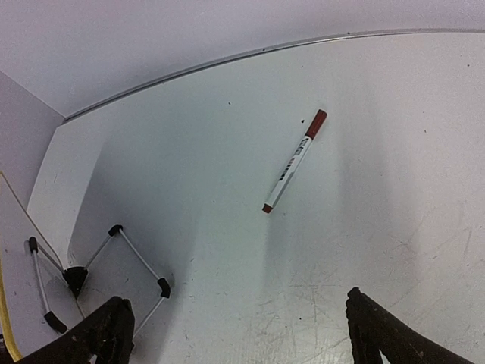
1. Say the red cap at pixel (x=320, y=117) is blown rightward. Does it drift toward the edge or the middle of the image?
The edge.
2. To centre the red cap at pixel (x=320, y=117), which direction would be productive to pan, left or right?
Right.
